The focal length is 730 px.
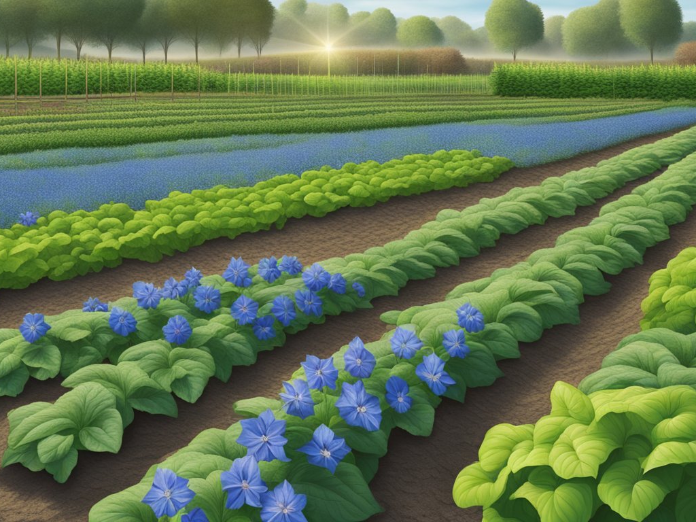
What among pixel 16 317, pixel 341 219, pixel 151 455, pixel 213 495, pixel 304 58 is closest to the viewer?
pixel 213 495

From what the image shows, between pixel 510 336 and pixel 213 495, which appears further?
pixel 510 336

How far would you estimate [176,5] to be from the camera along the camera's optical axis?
4942 cm

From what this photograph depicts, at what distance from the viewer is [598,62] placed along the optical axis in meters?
73.3

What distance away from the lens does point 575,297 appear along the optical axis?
484 centimetres

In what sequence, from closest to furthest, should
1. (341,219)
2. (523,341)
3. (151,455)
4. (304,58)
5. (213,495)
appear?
(213,495) → (151,455) → (523,341) → (341,219) → (304,58)

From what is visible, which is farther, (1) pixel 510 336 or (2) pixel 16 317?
(2) pixel 16 317

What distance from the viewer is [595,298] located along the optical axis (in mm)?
5317

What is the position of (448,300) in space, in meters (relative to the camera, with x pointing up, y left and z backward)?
(-0.25, -0.64, -4.61)

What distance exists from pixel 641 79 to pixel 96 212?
3386cm

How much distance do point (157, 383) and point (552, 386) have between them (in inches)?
84.1

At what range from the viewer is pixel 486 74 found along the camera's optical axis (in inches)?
2315

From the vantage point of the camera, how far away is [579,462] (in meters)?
2.54

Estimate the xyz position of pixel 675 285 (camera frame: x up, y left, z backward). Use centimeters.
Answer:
(-15, -201, -438)

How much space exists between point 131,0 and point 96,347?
47131 mm

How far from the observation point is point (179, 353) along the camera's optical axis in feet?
13.6

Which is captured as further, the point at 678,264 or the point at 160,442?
the point at 678,264

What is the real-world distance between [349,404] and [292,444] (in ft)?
0.96

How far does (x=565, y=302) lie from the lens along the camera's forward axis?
474 cm

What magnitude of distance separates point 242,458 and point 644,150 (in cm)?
1082

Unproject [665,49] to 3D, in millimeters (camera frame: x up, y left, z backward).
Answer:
(19840, -29759, -67148)

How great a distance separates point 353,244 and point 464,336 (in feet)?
10.7

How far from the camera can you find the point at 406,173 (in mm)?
9201
